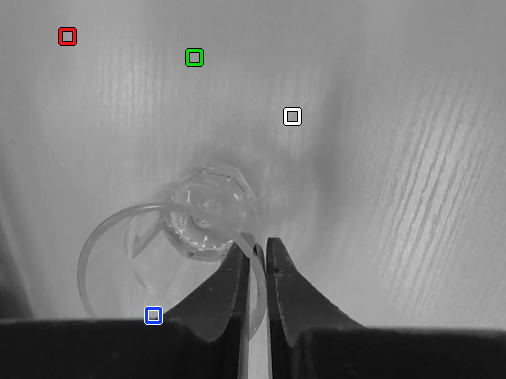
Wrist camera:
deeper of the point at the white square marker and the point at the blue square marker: The point at the blue square marker.
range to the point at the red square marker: 7.5 inches.
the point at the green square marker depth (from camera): 7.0 inches.
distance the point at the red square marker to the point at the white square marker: 4.6 inches.
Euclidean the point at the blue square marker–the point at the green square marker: 5.9 inches.
